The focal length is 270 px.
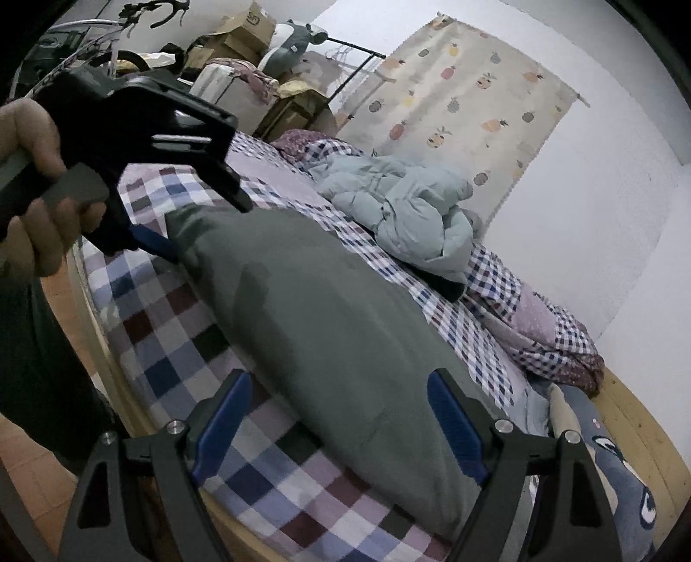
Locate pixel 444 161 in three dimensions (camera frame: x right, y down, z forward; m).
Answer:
(0.596, -0.799, 1.294)

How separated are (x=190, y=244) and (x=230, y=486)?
18.6 cm

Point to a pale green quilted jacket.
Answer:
[409, 216]

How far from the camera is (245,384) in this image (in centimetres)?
10.2

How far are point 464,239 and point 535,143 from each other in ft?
3.727

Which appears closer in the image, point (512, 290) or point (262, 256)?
point (262, 256)

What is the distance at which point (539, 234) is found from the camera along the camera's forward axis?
1.147m

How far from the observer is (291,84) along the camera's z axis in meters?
1.157

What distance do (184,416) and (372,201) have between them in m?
0.723

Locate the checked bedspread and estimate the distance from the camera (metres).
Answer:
(172, 345), 0.172 metres

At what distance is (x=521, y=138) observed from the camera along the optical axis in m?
1.067

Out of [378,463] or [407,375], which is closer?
[378,463]

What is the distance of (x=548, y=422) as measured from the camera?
0.398 m

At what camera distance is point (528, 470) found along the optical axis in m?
0.053

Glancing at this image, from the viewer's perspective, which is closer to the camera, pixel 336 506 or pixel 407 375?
pixel 336 506

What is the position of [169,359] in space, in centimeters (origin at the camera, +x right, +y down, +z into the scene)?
(-12.8, 4.4, 16.5)

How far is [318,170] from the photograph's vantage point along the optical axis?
3.133ft

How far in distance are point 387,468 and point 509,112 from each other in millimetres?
1819

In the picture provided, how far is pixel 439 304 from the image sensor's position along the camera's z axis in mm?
635
